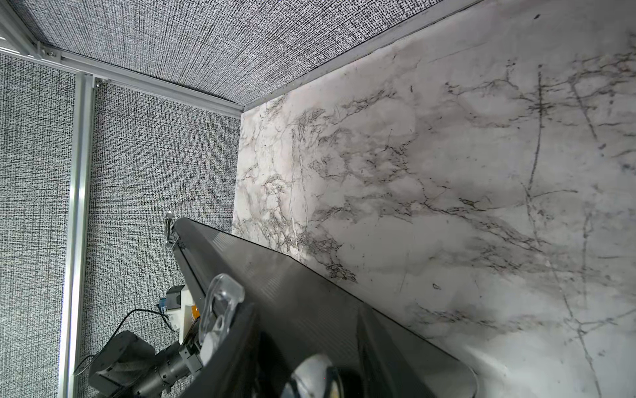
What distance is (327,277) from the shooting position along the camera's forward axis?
378 mm

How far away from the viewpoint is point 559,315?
0.569 feet

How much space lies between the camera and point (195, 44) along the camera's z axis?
444 mm

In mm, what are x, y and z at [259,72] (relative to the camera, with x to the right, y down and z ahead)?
(-115, -254, 493)

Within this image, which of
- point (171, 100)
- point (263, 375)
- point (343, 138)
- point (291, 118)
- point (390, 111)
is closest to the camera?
point (263, 375)

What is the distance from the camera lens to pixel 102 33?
1.464 ft

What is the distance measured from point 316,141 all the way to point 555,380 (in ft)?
1.27

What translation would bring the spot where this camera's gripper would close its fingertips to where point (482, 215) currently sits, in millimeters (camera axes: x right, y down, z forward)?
(165, -33, 119)

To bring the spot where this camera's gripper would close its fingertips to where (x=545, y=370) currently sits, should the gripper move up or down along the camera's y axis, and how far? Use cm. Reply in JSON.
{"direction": "down", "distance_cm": 8.0}

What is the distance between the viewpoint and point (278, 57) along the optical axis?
1.416 ft

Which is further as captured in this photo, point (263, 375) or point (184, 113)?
point (184, 113)

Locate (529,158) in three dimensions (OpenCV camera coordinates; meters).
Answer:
(0.187, -0.030, 0.191)

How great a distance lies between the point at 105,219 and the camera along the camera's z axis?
621mm

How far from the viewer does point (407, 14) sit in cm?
28.9

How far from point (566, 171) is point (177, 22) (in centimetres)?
55.0

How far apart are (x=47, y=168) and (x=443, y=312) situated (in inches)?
34.17

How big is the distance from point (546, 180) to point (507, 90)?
8.3cm

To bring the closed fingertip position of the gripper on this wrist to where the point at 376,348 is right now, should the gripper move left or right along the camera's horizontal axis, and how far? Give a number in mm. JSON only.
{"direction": "right", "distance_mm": 20}

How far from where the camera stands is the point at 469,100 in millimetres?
228

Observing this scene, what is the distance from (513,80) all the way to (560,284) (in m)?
0.17

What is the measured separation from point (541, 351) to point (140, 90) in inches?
34.97

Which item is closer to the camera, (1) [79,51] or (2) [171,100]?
(1) [79,51]

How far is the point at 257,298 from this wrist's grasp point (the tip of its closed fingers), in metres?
0.03

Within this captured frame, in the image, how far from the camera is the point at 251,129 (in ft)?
2.19

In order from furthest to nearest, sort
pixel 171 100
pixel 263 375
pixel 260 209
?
1. pixel 171 100
2. pixel 260 209
3. pixel 263 375

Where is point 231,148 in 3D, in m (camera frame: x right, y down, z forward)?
(-0.282, -0.154, 0.783)
